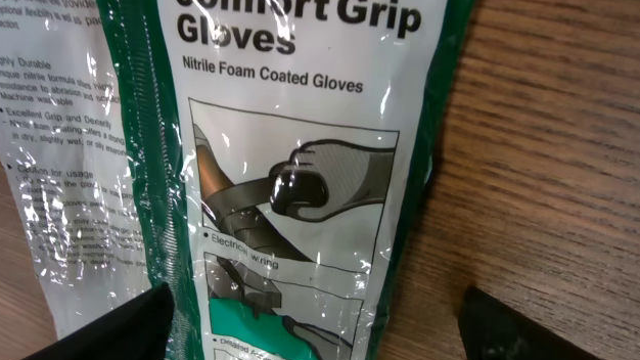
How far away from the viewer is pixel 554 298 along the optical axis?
0.287 feet

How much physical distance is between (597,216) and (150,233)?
12.2 centimetres

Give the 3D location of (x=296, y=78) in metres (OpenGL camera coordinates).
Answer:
(-0.005, 0.021, -0.068)

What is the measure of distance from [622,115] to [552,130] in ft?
0.040

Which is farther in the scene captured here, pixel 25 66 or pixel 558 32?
pixel 25 66

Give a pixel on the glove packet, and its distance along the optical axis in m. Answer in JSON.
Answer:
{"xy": [299, 151], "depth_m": 0.074}

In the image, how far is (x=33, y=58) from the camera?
0.298ft

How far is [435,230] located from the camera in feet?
0.293

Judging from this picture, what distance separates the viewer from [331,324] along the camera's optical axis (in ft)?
0.318

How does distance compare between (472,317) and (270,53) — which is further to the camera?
(472,317)

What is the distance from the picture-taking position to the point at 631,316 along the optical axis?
3.30 inches

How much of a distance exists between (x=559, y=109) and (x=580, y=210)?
25 mm

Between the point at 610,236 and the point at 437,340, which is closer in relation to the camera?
the point at 610,236

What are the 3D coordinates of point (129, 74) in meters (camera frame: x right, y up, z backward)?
(-0.048, 0.027, -0.083)

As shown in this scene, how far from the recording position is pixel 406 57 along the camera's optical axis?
0.065 metres

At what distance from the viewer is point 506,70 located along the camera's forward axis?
0.231 feet

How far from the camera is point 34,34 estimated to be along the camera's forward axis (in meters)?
0.088
